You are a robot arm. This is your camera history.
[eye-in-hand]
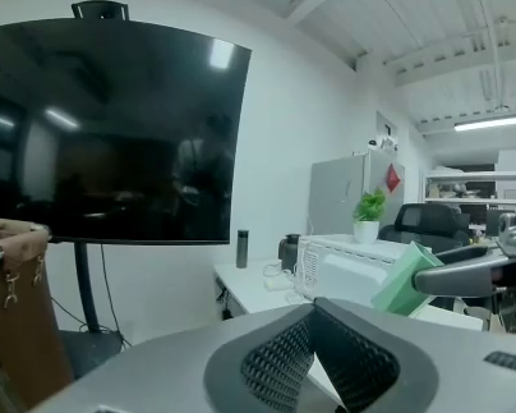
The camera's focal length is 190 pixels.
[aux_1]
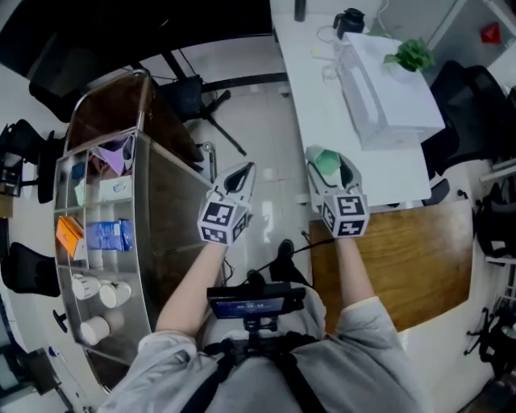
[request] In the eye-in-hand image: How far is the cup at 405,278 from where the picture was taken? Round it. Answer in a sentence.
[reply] The cup at 405,278 has a depth from the camera of 15 centimetres.
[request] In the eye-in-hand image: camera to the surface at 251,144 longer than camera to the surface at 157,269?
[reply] Yes
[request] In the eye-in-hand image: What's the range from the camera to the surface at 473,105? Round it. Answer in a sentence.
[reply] The surface at 473,105 sits 151 centimetres from the camera.
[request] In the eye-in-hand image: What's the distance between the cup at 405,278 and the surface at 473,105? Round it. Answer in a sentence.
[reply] Taking depth into account, the cup at 405,278 and the surface at 473,105 are 360 centimetres apart.
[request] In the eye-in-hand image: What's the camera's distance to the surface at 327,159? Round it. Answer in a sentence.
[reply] The surface at 327,159 appears at a camera distance of 152 centimetres.
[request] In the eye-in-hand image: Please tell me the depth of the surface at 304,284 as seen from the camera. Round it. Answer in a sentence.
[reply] The camera sees the surface at 304,284 at a depth of 72 centimetres.
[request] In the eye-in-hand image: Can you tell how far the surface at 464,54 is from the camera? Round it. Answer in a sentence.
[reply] Seen from the camera, the surface at 464,54 lies at a depth of 93 centimetres.
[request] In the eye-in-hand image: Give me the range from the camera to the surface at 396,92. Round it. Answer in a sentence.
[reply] The range from the camera to the surface at 396,92 is 169 centimetres.
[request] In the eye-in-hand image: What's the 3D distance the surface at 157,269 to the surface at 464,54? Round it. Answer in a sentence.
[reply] distance from the surface at 157,269 to the surface at 464,54 is roughly 321 centimetres
